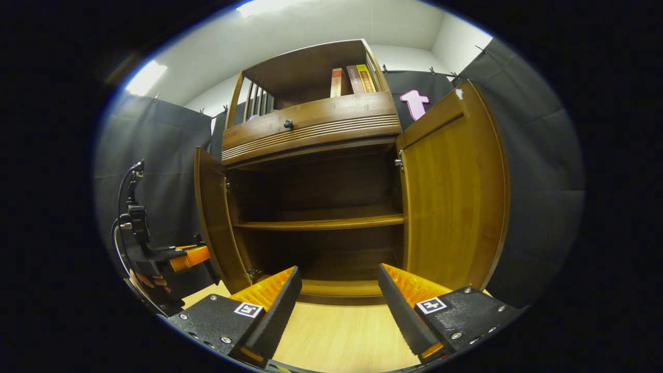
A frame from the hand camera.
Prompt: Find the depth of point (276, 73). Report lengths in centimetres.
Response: 61.4 cm

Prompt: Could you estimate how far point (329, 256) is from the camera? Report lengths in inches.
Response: 32.8 in

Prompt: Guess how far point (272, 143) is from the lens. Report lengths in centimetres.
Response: 44.7 cm

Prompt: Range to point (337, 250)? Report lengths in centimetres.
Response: 88.1 cm

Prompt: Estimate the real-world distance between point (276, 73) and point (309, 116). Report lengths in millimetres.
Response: 538 mm

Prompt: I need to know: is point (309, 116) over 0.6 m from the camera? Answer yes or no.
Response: no

